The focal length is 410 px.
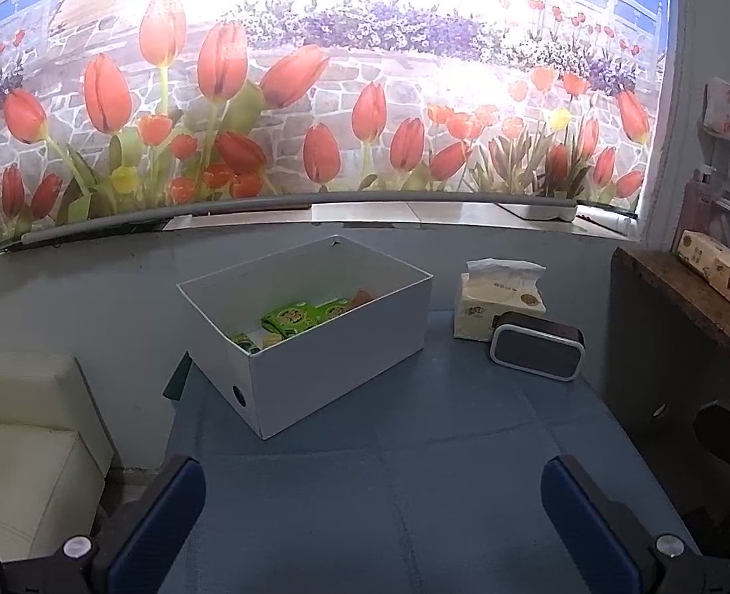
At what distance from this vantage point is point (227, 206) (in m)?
0.635

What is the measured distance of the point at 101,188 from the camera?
0.569m

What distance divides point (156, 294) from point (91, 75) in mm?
433

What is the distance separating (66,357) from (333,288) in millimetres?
625

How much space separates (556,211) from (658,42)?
504mm

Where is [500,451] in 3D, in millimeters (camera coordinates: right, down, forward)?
(156, 175, 429)

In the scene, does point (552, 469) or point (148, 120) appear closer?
point (552, 469)

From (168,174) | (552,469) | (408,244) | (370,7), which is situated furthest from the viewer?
(408,244)

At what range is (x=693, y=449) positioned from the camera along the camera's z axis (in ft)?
3.520

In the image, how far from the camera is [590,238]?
785mm

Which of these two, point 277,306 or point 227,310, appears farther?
point 277,306

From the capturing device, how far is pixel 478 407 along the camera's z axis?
0.496 m

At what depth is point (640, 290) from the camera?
86.2 cm

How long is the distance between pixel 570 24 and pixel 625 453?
0.734 m

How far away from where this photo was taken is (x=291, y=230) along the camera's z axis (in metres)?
0.713

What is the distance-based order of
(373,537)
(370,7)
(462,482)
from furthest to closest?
1. (370,7)
2. (462,482)
3. (373,537)

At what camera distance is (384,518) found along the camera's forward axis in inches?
13.82

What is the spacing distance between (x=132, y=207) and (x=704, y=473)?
6.073ft

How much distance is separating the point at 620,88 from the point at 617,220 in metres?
0.323

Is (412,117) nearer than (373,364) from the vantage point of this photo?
No

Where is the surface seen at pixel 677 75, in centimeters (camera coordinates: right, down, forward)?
(67.6, -51.6, 60.6)

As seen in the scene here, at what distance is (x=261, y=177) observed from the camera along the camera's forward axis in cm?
63.5

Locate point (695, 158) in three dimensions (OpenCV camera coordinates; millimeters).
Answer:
(776, -356, 698)
